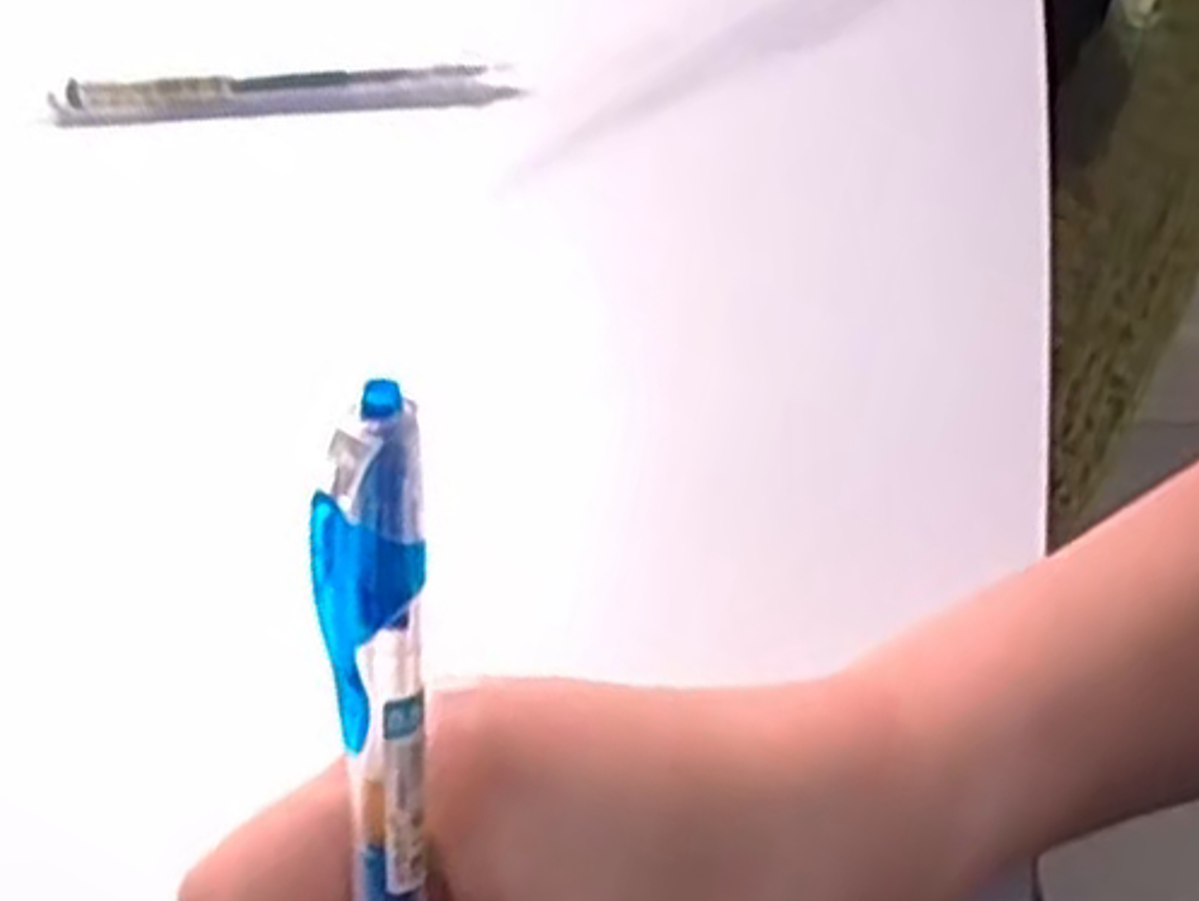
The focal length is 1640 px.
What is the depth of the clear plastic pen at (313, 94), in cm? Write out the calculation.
Edges: (49, 104), (518, 86)
True size across the view ≈ 13.4 cm
Size in the image = √((518 - 49)² + (104 - 86)²) = 469 px
Distance from the camera = focal length × true size / size in the image = 1640 × 13.4 / 469 = 46.9 cm
